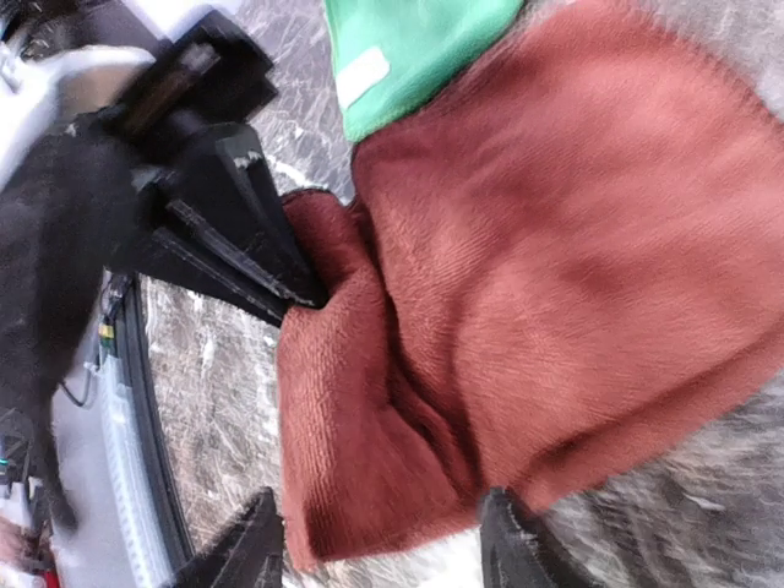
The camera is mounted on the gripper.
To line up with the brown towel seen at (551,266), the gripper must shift right.
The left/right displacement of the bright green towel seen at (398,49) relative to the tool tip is 0.9 cm to the right.
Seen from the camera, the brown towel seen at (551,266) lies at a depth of 11.8 cm.
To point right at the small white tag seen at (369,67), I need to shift 0.7 cm to the left and 11.1 cm up.
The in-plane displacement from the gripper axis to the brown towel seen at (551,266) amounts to 5.1 cm to the right and 4.4 cm up.
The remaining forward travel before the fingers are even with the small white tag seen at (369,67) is 18.8 cm.
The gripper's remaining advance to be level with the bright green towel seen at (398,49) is 18.3 cm.
